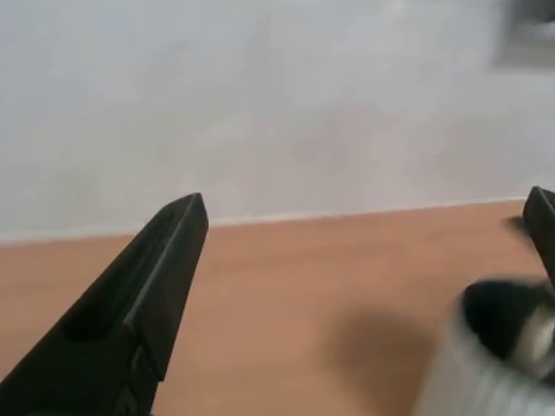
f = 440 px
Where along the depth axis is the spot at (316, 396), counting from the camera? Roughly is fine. 52cm or so.
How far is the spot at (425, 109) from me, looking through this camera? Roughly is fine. The camera is 81cm from the spot at (425, 109).
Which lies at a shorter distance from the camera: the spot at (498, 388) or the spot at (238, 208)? That's the spot at (498, 388).
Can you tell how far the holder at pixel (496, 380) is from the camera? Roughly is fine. Approximately 33cm.
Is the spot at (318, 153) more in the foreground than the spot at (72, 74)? Nope
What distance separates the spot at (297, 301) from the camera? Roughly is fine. The camera is 65cm from the spot at (297, 301).
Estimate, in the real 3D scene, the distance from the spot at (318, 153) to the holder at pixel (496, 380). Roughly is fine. I'd say 55cm.
